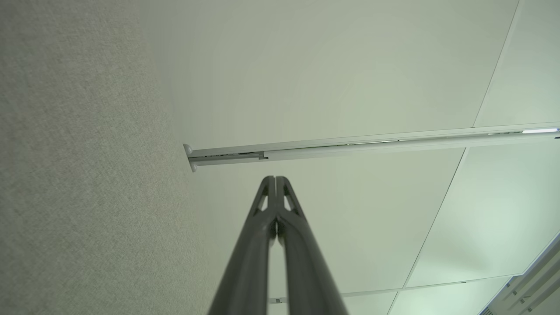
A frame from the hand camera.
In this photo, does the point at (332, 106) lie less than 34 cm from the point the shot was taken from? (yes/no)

No.

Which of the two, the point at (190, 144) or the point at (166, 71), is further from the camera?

point at (190, 144)

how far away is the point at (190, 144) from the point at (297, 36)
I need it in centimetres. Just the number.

48

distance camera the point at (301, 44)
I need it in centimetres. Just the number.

61

